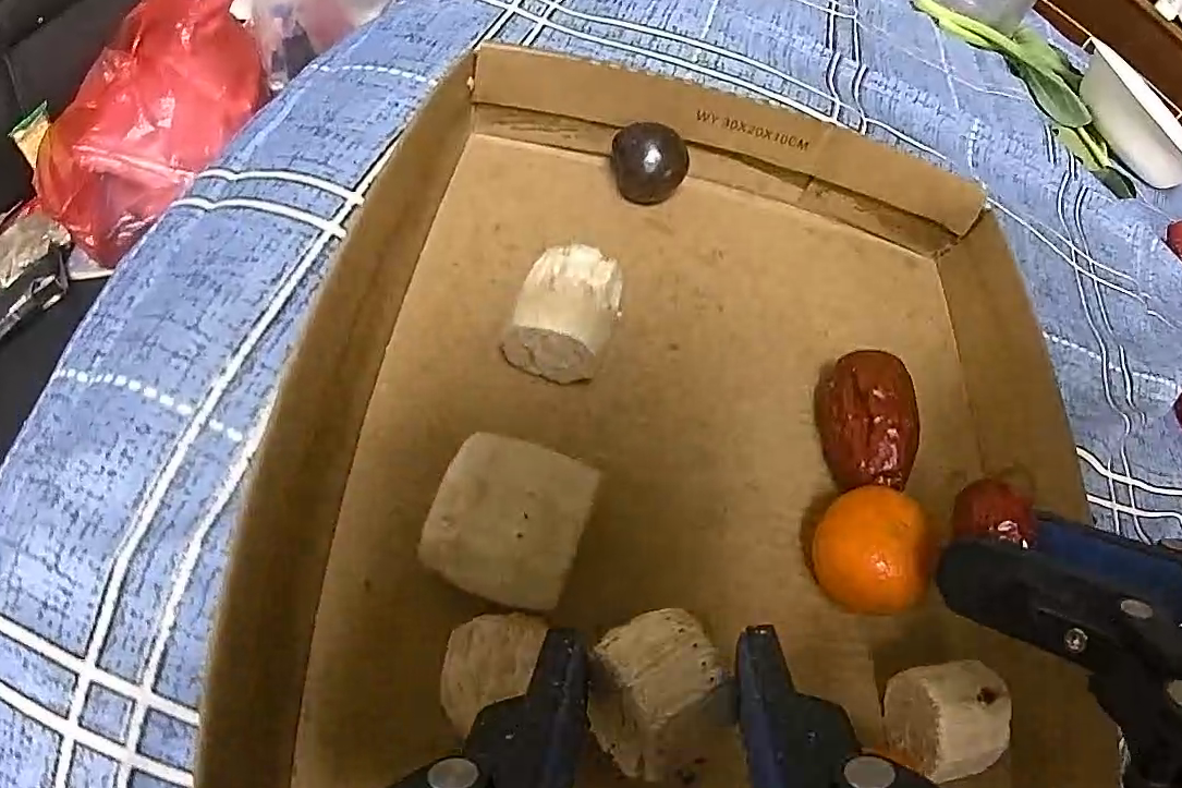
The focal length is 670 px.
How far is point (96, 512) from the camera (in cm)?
11.5
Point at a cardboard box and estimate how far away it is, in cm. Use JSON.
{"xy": [806, 240], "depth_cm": 23.3}
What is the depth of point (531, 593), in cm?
12.7
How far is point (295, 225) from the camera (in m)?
0.169
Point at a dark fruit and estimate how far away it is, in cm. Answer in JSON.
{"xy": [649, 156], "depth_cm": 20.2}
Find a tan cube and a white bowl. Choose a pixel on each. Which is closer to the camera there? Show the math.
Tan cube: pixel (510, 510), depth ≈ 12.6 cm
White bowl: pixel (1133, 117), depth ≈ 34.7 cm
Depths: 12.6 < 34.7
Answer: tan cube
